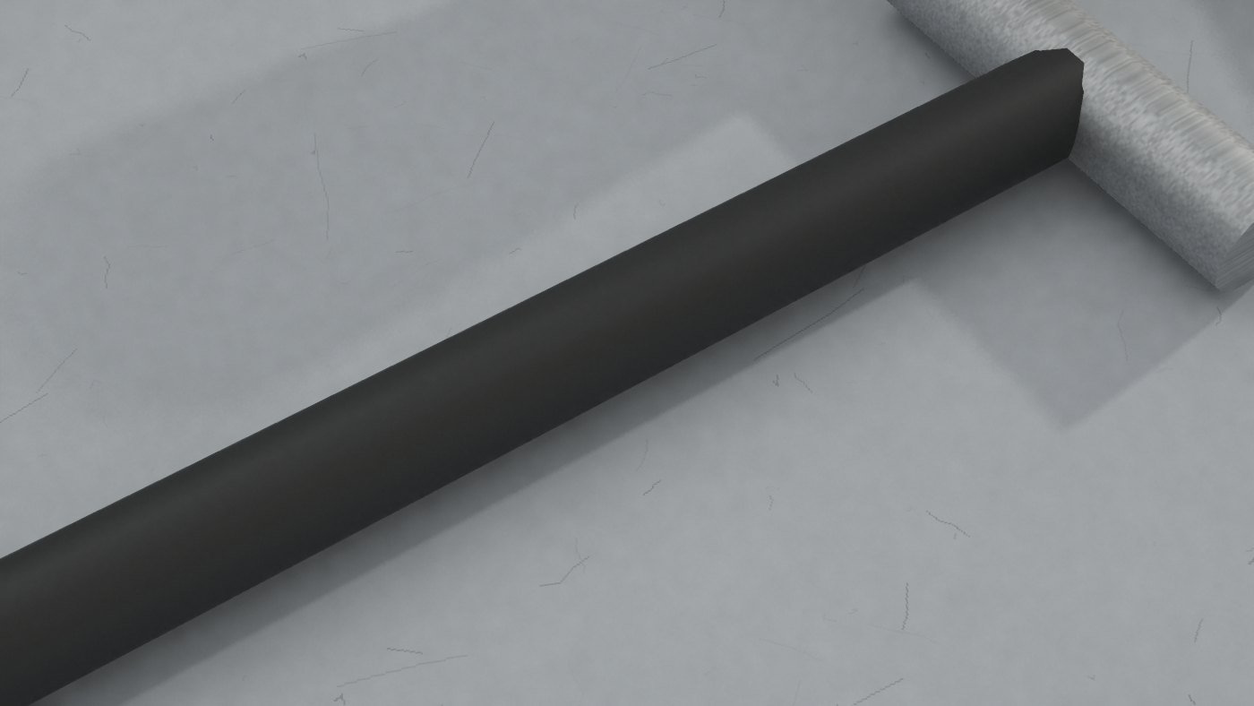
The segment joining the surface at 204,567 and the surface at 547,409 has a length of 7 centimetres.
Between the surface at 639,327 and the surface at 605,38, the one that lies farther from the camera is the surface at 605,38.
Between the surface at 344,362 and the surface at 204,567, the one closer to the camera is the surface at 204,567.
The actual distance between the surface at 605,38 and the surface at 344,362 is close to 11 centimetres.
